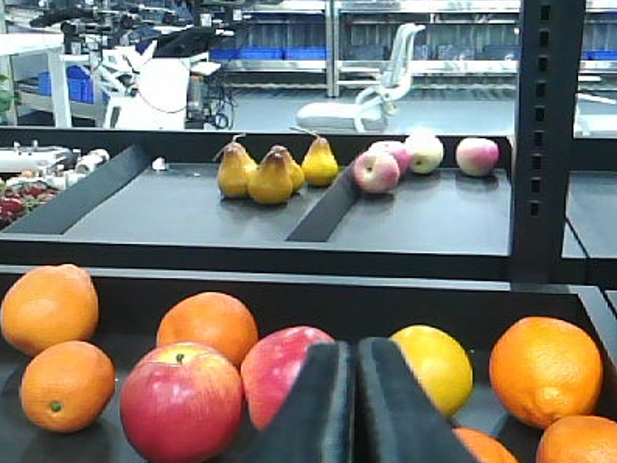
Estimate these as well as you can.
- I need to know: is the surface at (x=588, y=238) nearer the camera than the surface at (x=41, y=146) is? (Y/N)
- Y
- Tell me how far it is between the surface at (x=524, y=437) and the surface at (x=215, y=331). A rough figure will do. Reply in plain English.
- The segment joining the surface at (x=524, y=437) and the surface at (x=215, y=331) has a length of 0.28 metres.
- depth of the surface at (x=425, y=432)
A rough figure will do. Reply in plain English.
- The estimated depth of the surface at (x=425, y=432) from the camera is 0.09 metres.
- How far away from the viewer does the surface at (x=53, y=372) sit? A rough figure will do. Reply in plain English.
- The photo places the surface at (x=53, y=372) at a depth of 0.65 metres.
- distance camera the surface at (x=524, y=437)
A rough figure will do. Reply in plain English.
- The surface at (x=524, y=437) is at a depth of 0.64 metres.
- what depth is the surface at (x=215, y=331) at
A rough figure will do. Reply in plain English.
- The scene depth at the surface at (x=215, y=331) is 0.69 metres.
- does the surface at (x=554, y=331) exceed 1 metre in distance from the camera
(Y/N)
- N
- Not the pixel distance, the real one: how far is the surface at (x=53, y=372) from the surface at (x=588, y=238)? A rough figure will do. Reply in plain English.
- In the real scene, the surface at (x=53, y=372) and the surface at (x=588, y=238) are separated by 0.61 metres, point to point.
